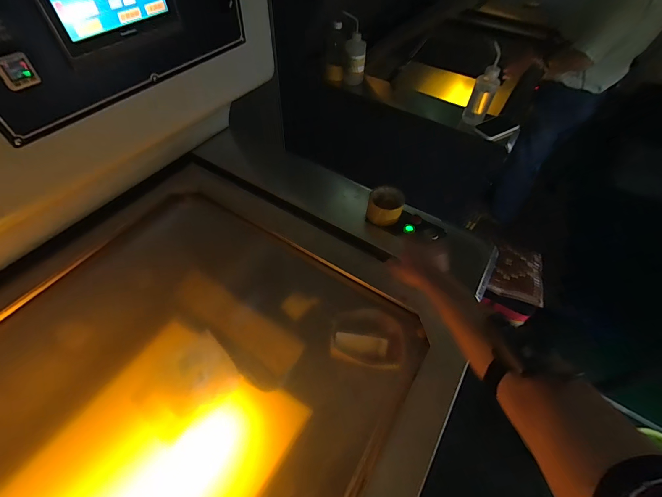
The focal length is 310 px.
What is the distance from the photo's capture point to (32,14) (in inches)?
14.26

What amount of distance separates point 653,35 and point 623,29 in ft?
0.456

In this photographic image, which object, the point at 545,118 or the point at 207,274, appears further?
the point at 545,118

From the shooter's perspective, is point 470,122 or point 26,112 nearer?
point 26,112

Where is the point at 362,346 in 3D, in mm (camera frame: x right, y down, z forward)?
(84, 263, 827)

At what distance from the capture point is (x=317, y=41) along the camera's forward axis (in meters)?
1.123

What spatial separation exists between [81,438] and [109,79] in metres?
0.798

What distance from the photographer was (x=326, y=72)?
3.951ft

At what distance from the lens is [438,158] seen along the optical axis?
50.12 inches

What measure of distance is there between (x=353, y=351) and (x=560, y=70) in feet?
4.627

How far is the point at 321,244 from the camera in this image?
0.778 meters

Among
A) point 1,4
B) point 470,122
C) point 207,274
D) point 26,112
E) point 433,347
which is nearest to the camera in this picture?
point 1,4

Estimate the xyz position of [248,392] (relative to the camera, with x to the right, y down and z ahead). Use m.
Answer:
(-0.210, 0.367, 0.789)

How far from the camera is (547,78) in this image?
1.362 m

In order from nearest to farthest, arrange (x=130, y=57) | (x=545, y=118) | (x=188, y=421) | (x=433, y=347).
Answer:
1. (x=130, y=57)
2. (x=433, y=347)
3. (x=188, y=421)
4. (x=545, y=118)

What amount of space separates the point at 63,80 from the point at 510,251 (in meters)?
1.605

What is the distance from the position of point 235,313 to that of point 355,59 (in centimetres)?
99.6

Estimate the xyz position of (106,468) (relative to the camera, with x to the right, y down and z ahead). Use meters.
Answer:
(-0.529, 0.518, 0.729)

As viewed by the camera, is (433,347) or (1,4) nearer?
(1,4)

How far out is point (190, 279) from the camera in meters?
0.940

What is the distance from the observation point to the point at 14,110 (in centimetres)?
38.8

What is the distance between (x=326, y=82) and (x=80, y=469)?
1.397 meters

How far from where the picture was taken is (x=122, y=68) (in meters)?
0.469
